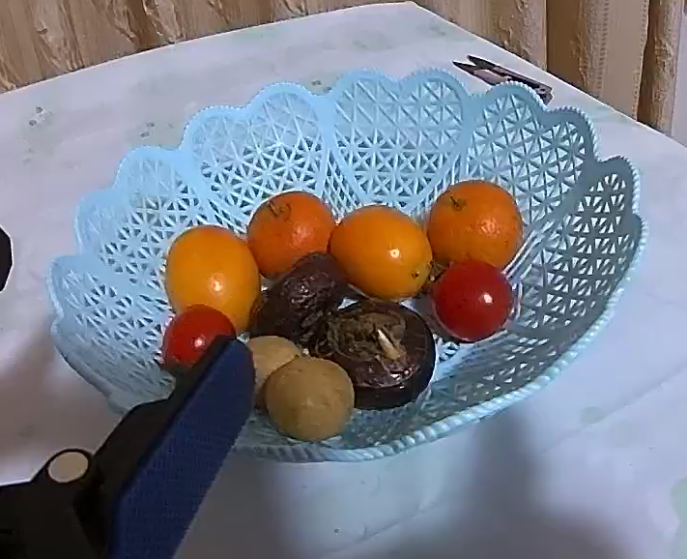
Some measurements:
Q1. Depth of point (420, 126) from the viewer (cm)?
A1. 27.9 cm.

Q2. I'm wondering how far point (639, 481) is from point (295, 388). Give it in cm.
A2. 10.5 cm.

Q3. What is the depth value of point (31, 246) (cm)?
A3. 32.0 cm.

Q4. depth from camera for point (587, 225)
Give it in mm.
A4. 201 mm.

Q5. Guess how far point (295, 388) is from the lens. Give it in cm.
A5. 16.7 cm.

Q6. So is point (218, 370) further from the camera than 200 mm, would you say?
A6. No.

